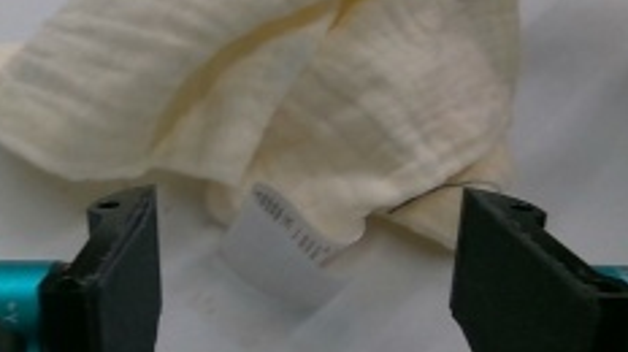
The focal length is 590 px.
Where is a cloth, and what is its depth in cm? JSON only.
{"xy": [285, 55], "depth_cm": 17.5}
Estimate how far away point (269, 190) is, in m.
0.169
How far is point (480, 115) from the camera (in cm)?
18.9
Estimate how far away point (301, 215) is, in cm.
17.0
